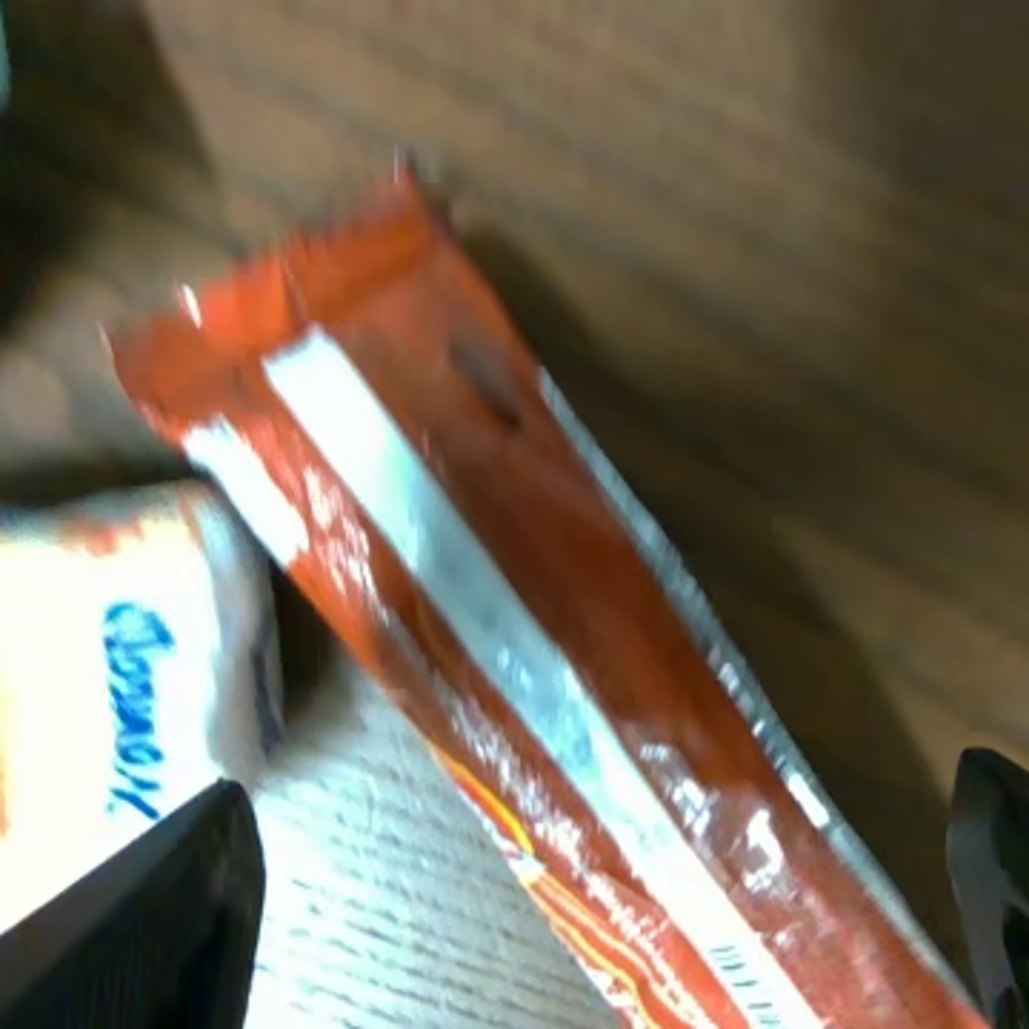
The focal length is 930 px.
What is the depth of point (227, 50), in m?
0.137
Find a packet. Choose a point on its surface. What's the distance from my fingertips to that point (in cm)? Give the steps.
Where the fingertips would meet: at (578, 851), depth ≈ 9.5 cm
Packet: at (338, 375), depth ≈ 11.7 cm
Forward = object depth − fingertip depth = 11.7 − 9.5 = 2.2 cm
Right of the fingertips ≈ -3.0 cm
Down from the fingertips ≈ -5.2 cm
Straight-line distance = √(forward² + right² + down²) = √(2.2² + (-3.0)² + (-5.2)²) = 6.4 cm
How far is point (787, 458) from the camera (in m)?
0.145
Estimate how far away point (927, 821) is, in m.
0.150
